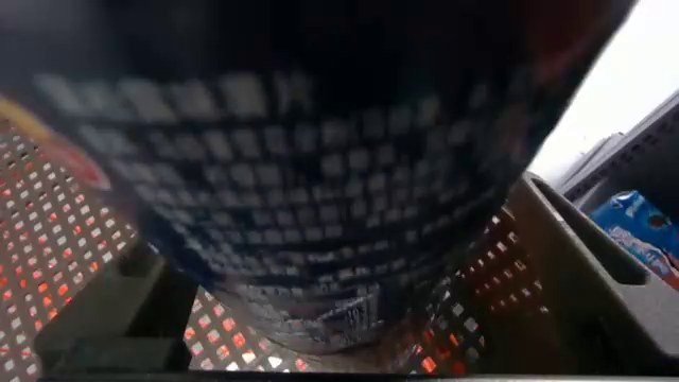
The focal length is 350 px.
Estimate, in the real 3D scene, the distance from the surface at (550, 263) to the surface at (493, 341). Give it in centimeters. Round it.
The actual distance between the surface at (550, 263) and the surface at (493, 341) is close to 12cm.

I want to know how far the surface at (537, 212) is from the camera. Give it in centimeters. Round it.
The scene depth at the surface at (537, 212) is 10cm.

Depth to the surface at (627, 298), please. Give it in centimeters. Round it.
The camera is separated from the surface at (627, 298) by 7cm.

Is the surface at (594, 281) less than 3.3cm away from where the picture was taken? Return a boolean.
false

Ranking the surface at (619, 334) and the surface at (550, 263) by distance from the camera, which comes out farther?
Given the surface at (619, 334) and the surface at (550, 263), the farther one from the lens is the surface at (550, 263).

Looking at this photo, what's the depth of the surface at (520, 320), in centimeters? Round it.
Looking through the camera, the surface at (520, 320) is about 18cm away.

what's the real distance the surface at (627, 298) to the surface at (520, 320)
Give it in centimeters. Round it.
The straight-line distance between the surface at (627, 298) and the surface at (520, 320) is 12cm.

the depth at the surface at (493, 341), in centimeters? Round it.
The surface at (493, 341) appears at a camera distance of 19cm.

